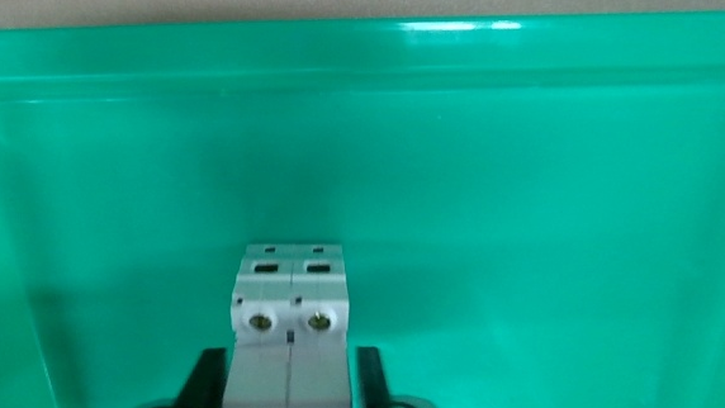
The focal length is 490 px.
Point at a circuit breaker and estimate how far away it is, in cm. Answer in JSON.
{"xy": [287, 395], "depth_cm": 13.3}
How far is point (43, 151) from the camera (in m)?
0.171
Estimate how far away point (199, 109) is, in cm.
16.6
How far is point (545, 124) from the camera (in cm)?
16.7
